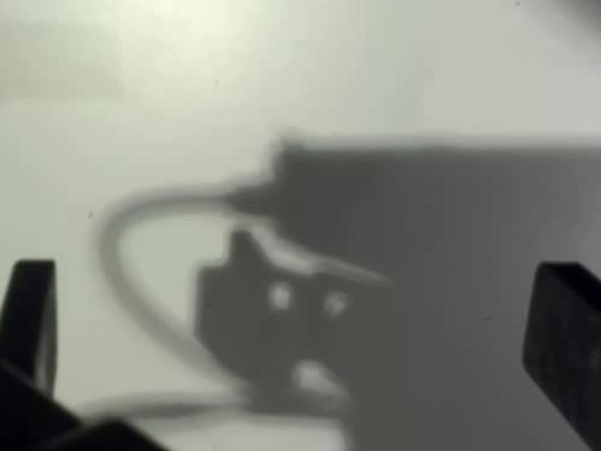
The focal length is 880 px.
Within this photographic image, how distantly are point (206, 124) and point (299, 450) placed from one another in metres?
0.152

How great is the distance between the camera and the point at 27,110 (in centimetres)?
37.9

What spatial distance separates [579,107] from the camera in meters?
0.385

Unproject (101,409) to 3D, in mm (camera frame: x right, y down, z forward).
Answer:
(-92, 85, 405)

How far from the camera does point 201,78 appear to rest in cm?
37.9

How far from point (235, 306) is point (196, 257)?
2.8 cm

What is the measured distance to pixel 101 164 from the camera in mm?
384

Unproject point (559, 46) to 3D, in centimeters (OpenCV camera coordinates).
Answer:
(10.2, -7.3, 38.0)

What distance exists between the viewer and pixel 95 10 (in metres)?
0.373

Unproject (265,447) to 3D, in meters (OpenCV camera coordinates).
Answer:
(-0.017, 0.100, 0.409)

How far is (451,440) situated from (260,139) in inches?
6.11

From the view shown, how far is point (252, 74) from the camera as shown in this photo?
379mm

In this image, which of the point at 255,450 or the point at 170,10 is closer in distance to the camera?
the point at 170,10

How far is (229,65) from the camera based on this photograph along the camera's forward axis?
0.378 metres

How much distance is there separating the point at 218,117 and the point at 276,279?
0.075m

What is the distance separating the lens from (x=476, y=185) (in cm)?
39.0

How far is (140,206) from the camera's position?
15.27 inches

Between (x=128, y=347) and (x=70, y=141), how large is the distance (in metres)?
0.097
